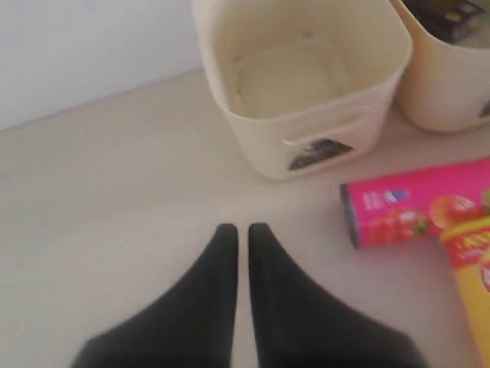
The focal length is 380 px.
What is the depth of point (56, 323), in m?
0.426
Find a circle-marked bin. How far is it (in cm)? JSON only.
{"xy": [303, 73], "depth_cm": 53.6}
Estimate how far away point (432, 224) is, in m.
0.341
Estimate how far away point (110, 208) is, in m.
0.492
